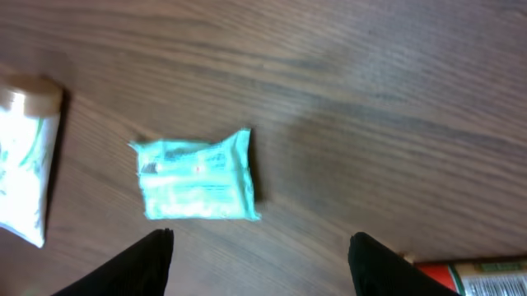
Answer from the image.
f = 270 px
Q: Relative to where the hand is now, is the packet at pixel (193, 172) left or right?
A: Left
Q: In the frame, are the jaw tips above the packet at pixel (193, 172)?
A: No
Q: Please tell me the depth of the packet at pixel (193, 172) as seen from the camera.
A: 9.5 in
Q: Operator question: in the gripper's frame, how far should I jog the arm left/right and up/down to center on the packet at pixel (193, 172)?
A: Left: 2.5 in; down: 2.0 in
